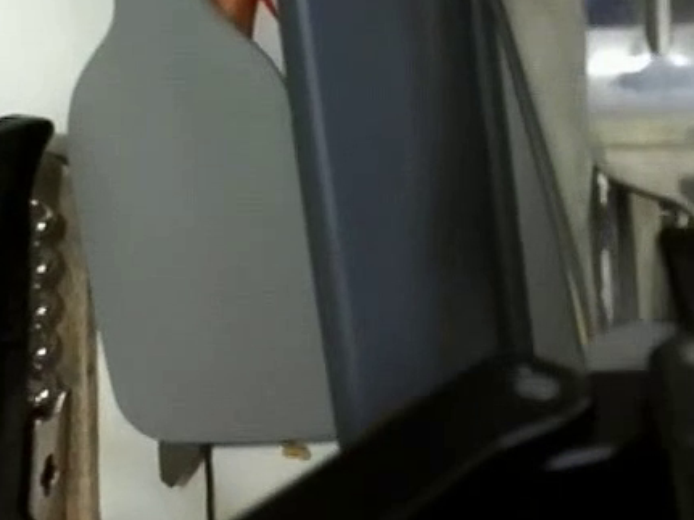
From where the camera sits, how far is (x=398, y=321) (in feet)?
0.665

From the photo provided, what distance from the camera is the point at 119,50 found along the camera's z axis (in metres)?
0.247

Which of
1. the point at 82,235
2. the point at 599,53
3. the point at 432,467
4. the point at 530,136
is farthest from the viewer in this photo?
the point at 82,235

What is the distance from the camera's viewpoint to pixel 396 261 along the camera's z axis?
20.3cm

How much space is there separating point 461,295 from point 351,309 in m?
0.030

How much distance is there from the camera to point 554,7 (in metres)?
0.206

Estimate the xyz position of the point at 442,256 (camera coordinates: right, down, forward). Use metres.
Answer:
(0.017, -0.001, 0.212)

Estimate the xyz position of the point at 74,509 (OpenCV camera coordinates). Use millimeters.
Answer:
(-60, 55, 280)

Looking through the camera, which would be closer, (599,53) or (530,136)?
(599,53)

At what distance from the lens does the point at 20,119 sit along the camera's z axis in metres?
0.255

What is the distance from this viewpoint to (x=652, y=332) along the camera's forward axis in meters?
0.144

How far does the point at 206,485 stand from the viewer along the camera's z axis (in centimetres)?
26.7

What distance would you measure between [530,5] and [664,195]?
61mm

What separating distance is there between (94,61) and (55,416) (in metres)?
0.079

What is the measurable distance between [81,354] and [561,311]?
4.44 inches

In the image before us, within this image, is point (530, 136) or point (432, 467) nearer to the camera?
point (432, 467)

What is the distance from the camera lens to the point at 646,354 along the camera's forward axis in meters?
0.138

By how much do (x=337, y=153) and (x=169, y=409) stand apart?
8.3cm

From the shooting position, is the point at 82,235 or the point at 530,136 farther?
the point at 82,235

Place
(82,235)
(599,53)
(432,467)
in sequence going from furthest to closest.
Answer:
1. (82,235)
2. (599,53)
3. (432,467)

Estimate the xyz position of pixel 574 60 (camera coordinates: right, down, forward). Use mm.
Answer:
(40, -36, 205)

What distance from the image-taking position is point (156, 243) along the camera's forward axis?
249mm

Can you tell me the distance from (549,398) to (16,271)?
169 millimetres
